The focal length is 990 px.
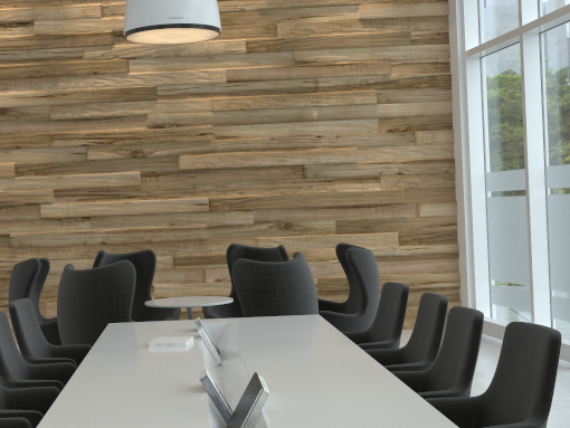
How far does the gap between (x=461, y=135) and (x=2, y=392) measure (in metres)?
7.75

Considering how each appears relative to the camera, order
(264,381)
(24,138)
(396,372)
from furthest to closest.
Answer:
(24,138) → (396,372) → (264,381)

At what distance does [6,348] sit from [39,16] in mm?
6871

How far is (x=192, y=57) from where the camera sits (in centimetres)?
1174

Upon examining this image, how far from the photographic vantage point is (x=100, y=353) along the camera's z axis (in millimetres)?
5481

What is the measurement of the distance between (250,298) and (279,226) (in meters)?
4.36

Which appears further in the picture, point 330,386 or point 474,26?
point 474,26

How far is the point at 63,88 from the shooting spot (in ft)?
38.1

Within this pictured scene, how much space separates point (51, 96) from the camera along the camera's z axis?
1161 centimetres

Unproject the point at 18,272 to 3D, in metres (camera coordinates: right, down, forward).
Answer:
(-2.34, 0.51, 8.54)

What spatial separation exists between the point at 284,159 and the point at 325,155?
488 millimetres

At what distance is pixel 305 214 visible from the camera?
11.8 meters

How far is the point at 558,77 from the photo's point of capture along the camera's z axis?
31.9 feet

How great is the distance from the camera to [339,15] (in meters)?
11.8

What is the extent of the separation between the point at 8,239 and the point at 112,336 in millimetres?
5871

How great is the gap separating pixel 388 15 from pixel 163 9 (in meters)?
4.11

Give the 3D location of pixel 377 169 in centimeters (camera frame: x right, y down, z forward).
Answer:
(108, -53, 1185)

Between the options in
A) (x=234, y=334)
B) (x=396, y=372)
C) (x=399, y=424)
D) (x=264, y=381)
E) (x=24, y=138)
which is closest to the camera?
(x=399, y=424)

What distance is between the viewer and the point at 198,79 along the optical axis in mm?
11723

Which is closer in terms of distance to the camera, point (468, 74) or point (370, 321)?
point (370, 321)

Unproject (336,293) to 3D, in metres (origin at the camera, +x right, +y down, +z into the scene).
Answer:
(0.61, 0.94, 11.86)

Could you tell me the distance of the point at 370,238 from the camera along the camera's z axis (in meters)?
11.9

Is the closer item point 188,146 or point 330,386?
point 330,386
